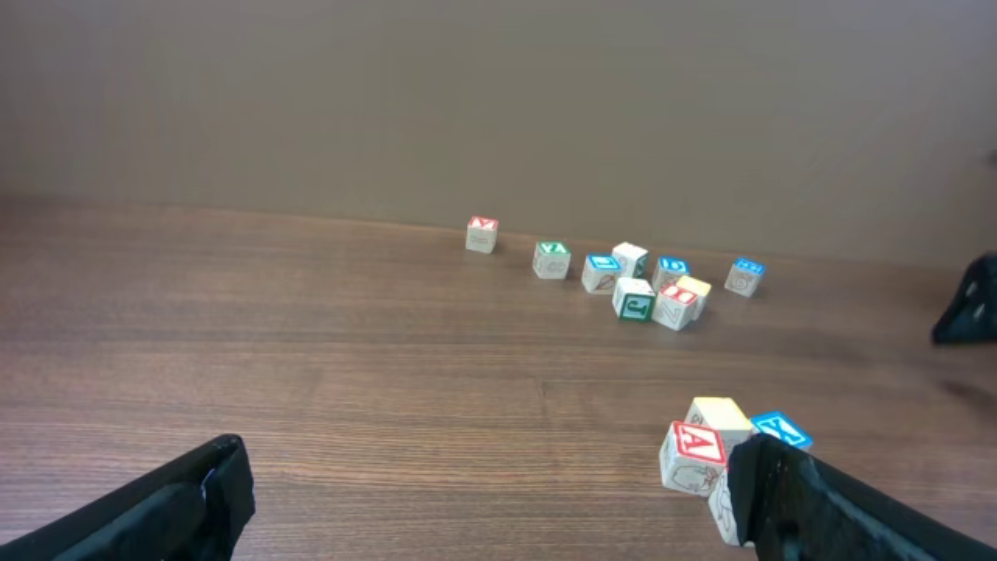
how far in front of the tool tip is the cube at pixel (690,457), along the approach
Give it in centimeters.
About 15.1 cm along the axis.

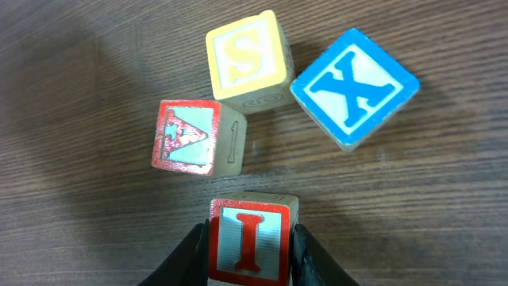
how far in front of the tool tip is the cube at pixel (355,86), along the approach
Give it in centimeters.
About 1.2 cm along the axis.

